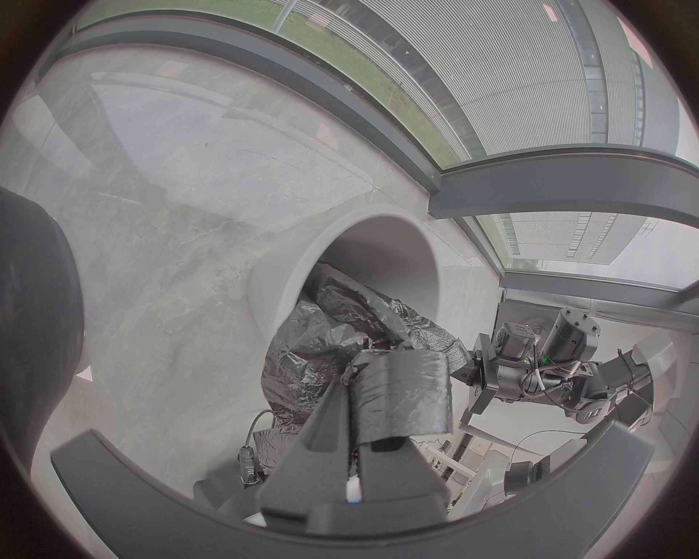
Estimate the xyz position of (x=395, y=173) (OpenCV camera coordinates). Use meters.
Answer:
(0.138, -0.322, 0.514)

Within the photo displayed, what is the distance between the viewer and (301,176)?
34.8 cm

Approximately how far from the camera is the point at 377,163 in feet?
1.532

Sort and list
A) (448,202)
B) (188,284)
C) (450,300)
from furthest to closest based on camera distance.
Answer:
(450,300)
(448,202)
(188,284)

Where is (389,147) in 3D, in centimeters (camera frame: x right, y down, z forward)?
(11.0, -36.8, 45.3)

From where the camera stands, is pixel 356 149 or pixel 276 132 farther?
pixel 356 149

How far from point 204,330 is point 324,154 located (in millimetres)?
428

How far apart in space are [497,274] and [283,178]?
1836mm

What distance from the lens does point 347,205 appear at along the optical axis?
1.392 feet

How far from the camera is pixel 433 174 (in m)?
0.562

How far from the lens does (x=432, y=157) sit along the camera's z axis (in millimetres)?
535

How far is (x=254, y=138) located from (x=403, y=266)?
0.355m

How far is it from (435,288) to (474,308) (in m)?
1.092

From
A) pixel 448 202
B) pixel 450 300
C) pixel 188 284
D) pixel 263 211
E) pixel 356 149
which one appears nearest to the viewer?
pixel 188 284

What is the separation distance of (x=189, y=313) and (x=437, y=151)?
76.6 cm

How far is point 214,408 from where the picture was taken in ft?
0.912

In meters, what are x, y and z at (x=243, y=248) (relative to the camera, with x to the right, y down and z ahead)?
(-0.185, -0.056, 0.301)

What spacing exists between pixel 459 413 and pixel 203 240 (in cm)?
223.4

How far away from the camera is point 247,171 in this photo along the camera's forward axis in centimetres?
28.5

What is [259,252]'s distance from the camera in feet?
1.046

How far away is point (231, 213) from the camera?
281 mm

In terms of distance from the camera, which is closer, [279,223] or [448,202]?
[279,223]

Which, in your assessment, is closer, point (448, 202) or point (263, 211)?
point (263, 211)
